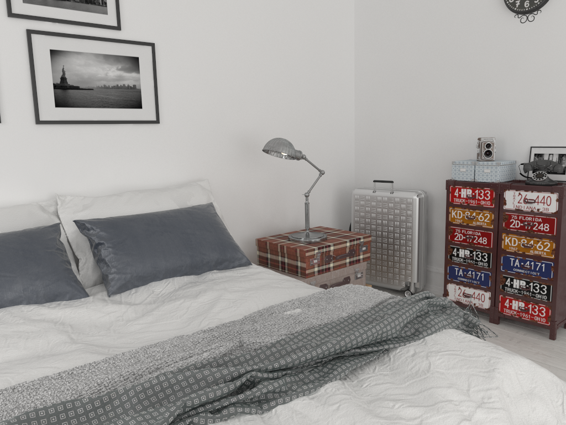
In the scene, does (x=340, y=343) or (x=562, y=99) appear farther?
(x=562, y=99)

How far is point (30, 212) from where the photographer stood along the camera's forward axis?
8.15ft

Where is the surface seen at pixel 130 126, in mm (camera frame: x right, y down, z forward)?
(-928, -522, 2975)

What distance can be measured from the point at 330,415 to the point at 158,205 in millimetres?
1804

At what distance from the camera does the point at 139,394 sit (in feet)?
4.37

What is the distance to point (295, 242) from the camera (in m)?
3.29

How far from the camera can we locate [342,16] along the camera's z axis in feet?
13.4

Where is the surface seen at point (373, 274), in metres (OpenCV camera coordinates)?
(0.73, 0.50, 3.95)

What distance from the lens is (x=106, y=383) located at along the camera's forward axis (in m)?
1.42

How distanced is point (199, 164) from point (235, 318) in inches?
62.8

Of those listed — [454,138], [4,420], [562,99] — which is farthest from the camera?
[454,138]

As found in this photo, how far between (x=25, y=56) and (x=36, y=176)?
2.07 ft

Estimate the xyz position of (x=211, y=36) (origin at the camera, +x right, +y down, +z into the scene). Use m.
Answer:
(-0.48, -1.18, 3.28)

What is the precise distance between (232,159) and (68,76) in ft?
3.95

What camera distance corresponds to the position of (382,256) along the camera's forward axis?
153 inches

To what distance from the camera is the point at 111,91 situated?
2874 millimetres

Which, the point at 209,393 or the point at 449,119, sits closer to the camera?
the point at 209,393

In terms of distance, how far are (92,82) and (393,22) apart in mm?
2366

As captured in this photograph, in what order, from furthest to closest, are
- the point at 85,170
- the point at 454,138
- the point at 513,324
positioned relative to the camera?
the point at 454,138, the point at 513,324, the point at 85,170

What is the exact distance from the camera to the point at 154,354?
1610mm

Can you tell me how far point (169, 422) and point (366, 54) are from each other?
3582mm

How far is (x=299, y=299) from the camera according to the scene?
6.83ft

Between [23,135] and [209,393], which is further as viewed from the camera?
[23,135]
